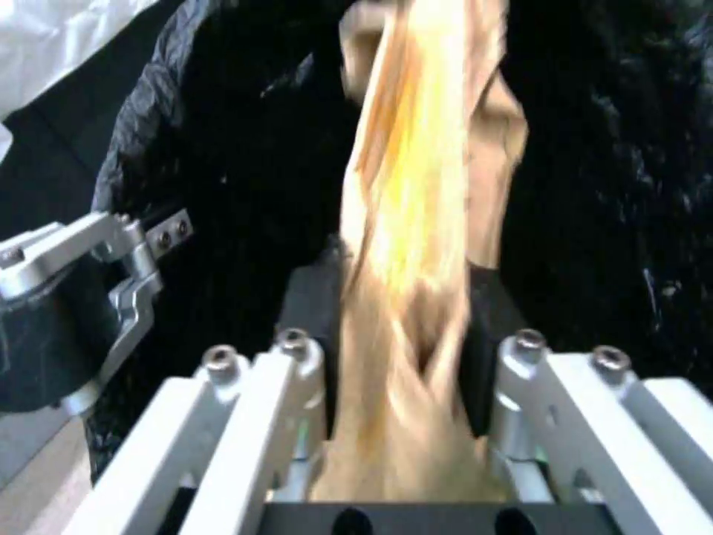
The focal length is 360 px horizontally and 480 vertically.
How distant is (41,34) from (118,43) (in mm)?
87

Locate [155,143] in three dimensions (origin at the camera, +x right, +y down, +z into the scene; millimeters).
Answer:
(-102, -48, 180)

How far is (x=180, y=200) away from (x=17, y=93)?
36.6 centimetres

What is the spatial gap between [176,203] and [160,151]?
2.2 centimetres

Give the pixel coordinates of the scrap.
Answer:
(422, 224)

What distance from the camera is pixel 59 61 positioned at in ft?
1.383

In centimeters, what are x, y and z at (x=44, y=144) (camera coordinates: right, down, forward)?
(-38.8, -11.6, 44.4)

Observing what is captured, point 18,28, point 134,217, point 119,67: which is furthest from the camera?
point 119,67

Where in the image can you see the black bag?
(631, 186)

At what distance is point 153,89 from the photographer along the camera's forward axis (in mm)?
177

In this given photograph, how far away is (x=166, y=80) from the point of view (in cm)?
17.6

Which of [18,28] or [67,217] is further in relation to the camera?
[67,217]

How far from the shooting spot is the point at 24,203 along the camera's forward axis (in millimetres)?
453

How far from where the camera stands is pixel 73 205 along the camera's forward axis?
0.504 m

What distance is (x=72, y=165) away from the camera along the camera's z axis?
48.2 cm

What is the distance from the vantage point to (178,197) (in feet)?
0.644

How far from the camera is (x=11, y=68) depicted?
1.268 feet

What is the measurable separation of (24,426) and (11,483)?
8.3 cm
